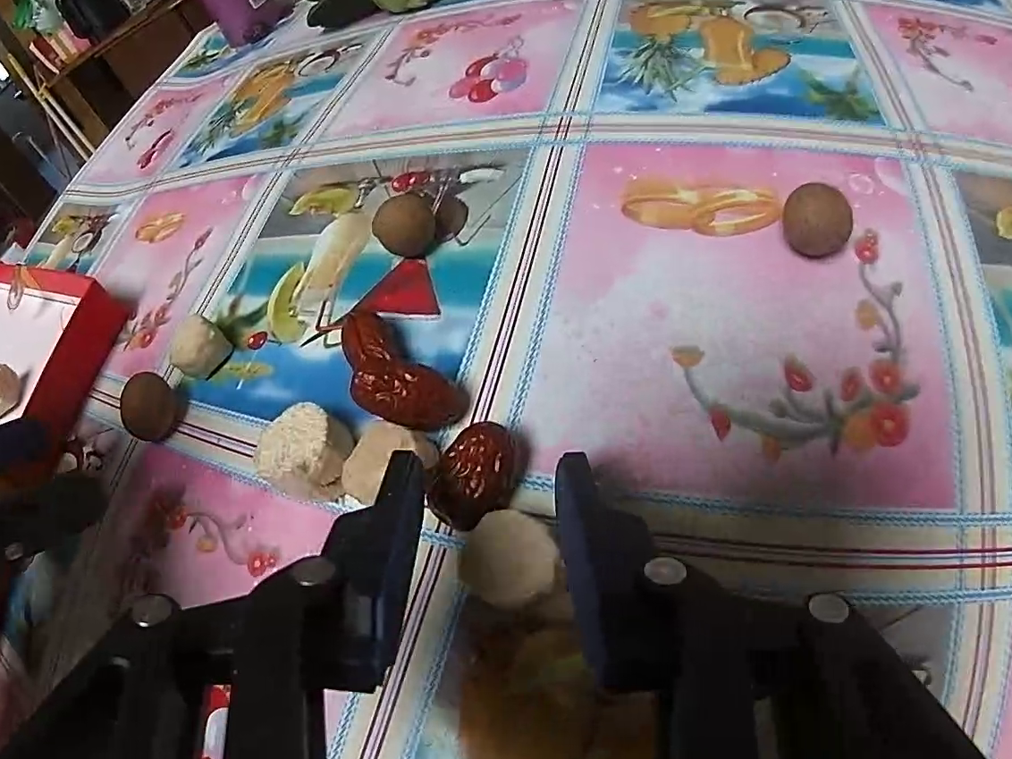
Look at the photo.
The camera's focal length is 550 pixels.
The red date seen at <478, 471> is approximately 2.0 cm in width.
The z-distance from the camera to the box seen at <85, 337> is 21.0 cm.
The camera sees the pale chunk seen at <510, 556> at a depth of 10.7 cm.
The distance from the camera to the red date seen at <478, 471> is 12.3 cm.
